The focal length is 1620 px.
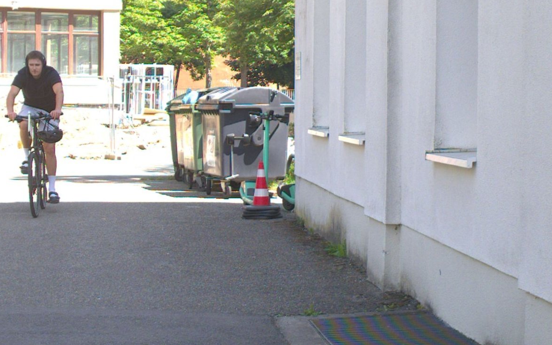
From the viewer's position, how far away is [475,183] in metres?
9.22

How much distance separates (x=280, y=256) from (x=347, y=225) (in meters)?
0.76

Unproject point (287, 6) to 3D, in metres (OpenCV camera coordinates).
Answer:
(0.50, -7.12, 69.75)

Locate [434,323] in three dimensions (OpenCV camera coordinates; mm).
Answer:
(980, 923, 10043)

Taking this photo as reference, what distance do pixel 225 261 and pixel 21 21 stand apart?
45789mm

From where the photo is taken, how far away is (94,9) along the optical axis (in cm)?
5961

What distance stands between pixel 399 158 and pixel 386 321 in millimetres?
1432

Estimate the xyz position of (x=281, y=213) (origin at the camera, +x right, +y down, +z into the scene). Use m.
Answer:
(0.06, 0.43, 17.55)

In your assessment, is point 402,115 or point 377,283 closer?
point 402,115

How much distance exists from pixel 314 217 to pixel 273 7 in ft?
178

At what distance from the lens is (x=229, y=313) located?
10721 mm

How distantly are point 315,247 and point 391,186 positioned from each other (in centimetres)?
332

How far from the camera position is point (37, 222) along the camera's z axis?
55.7 ft

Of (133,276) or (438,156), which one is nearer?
(438,156)

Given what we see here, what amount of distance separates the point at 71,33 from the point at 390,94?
159 feet

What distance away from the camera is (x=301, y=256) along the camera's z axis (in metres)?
14.0

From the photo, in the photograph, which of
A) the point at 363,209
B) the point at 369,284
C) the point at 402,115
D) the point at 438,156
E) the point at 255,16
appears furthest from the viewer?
the point at 255,16

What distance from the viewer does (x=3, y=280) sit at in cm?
1239

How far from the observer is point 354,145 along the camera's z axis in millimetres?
13779

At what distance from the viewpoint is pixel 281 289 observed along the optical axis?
11.8 m

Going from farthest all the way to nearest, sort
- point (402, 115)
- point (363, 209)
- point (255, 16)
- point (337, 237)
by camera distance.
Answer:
1. point (255, 16)
2. point (337, 237)
3. point (363, 209)
4. point (402, 115)

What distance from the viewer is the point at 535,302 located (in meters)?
7.93

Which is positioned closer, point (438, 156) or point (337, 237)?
point (438, 156)
